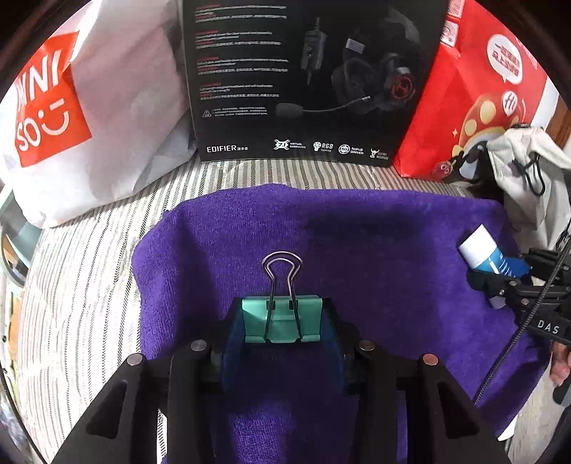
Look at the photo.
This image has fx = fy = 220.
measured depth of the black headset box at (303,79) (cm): 13.6
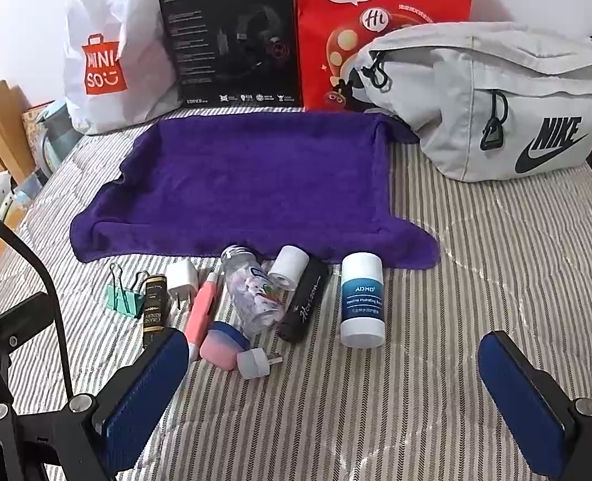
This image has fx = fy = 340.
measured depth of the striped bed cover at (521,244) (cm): 30.9
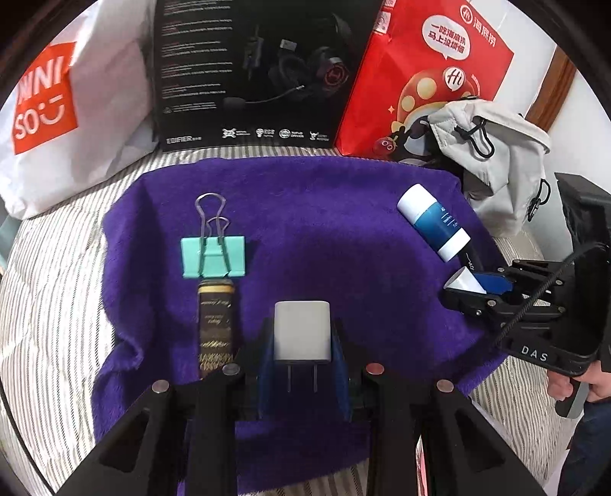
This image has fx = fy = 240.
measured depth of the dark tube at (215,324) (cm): 12.4
